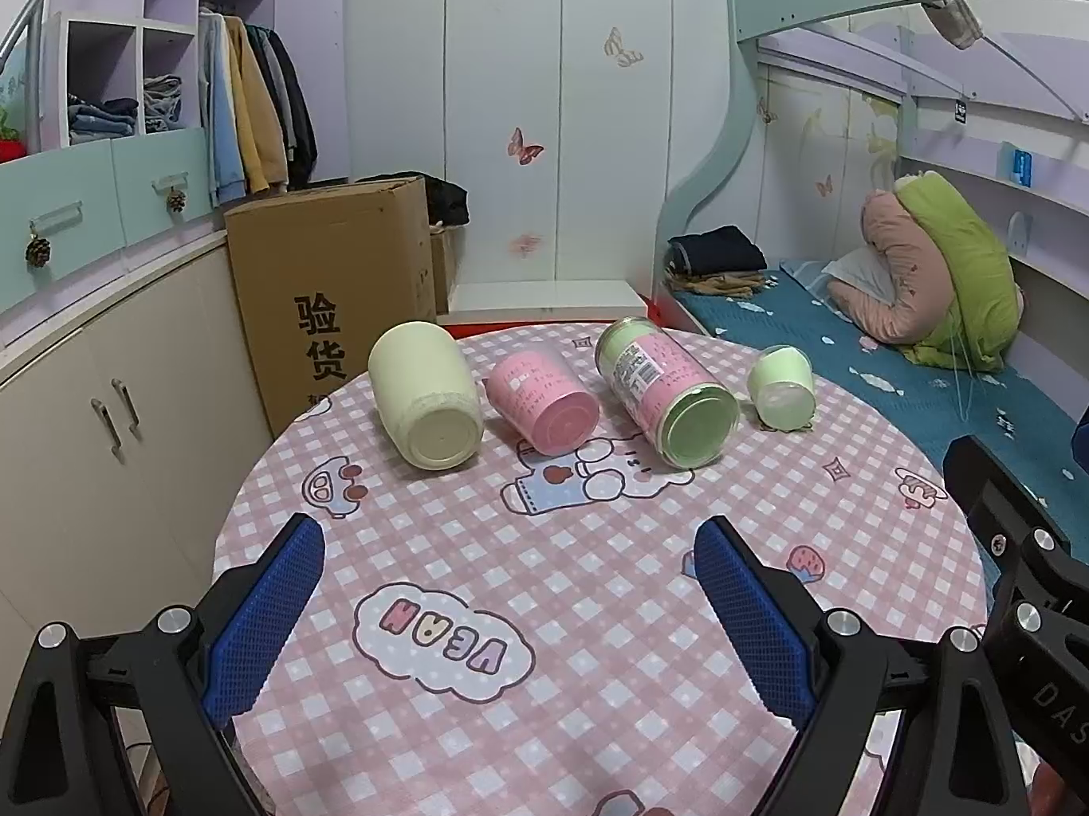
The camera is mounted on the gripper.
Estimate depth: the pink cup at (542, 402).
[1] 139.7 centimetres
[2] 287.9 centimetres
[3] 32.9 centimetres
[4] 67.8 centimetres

3

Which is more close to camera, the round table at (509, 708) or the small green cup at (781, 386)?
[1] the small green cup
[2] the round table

2

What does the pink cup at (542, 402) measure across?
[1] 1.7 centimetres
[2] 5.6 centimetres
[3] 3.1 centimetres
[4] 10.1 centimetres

2

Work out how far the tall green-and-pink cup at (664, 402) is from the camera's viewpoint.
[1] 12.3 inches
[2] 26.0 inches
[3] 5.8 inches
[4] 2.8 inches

1

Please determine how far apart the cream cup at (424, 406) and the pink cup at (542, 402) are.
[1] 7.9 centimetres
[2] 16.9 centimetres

1

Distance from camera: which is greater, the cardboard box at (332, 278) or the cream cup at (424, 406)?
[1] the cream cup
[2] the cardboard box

2

